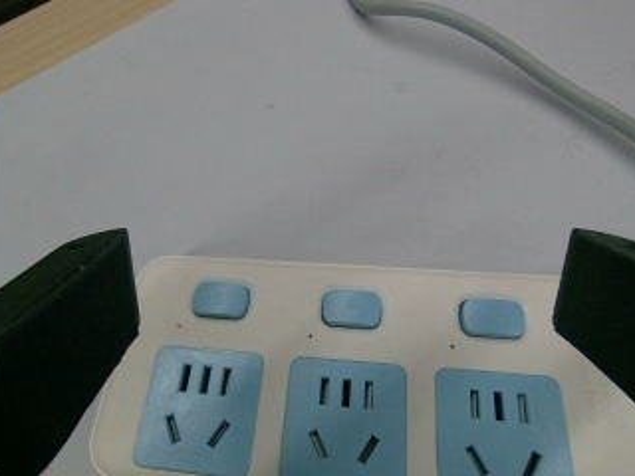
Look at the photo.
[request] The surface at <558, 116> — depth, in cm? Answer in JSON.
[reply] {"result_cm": 20.0}
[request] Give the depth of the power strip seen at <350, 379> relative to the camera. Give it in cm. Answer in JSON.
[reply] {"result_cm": 12.5}
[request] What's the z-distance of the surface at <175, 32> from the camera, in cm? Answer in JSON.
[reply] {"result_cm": 24.6}
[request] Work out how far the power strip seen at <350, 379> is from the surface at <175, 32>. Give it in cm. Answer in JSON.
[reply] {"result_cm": 22.0}
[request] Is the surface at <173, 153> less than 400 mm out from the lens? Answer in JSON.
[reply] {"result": true}
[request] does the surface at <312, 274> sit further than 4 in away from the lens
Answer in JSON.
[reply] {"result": true}
